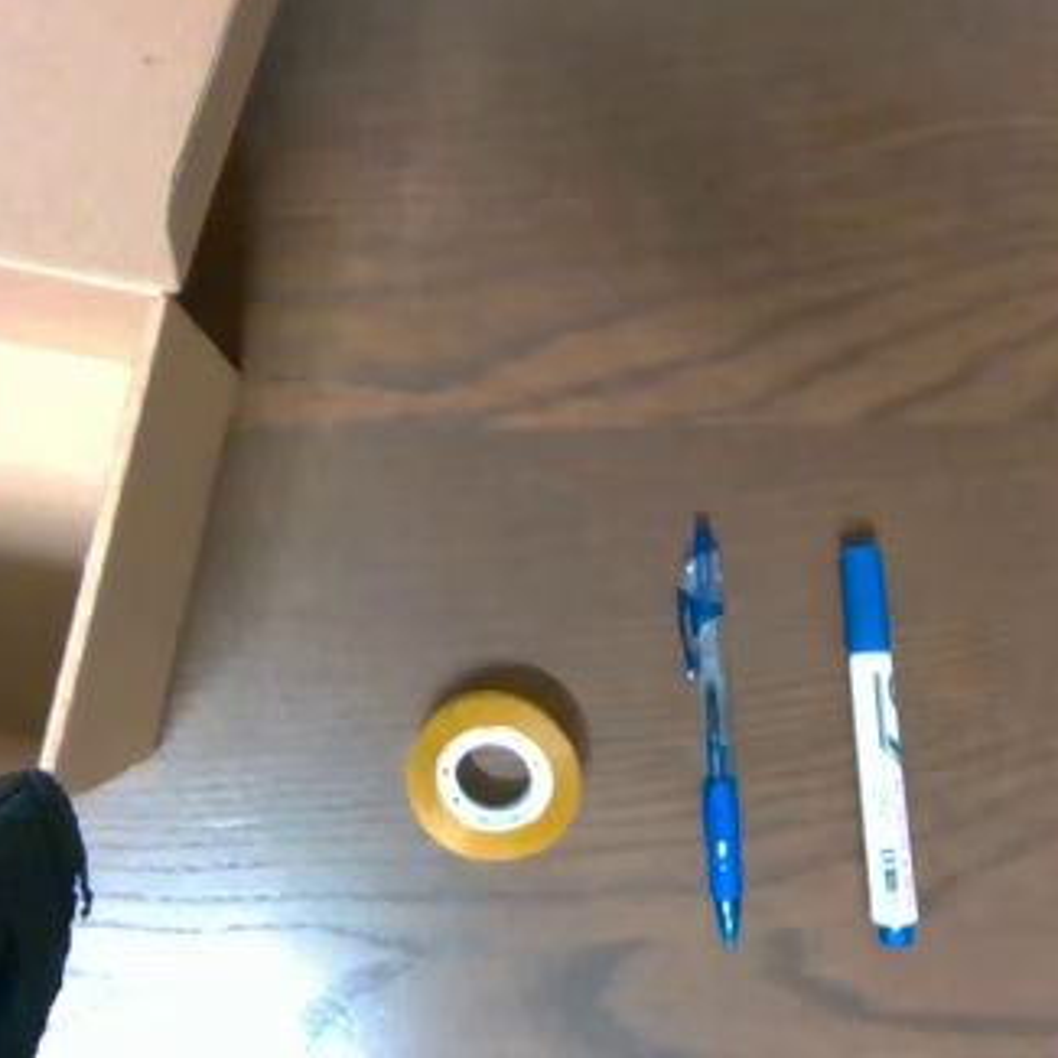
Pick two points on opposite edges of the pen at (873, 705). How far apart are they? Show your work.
Actual size ≈ 14.3 cm
Endpoints: (857, 538), (898, 950)
Apparent size = sqrt((898 - 857)^2 + (950 - 538)^2) = 414 px
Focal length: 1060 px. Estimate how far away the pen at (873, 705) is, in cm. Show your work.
Distance = focal length * actual size / apparent size = 1060 * 14.3 / 414 = 36.6 cm
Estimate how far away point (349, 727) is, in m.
0.362
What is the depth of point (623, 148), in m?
0.400
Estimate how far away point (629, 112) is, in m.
0.402
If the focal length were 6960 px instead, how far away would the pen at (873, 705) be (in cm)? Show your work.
Distance = focal length * actual size / apparent size = 6960 * 14.3 / 414 = 240.4 cm
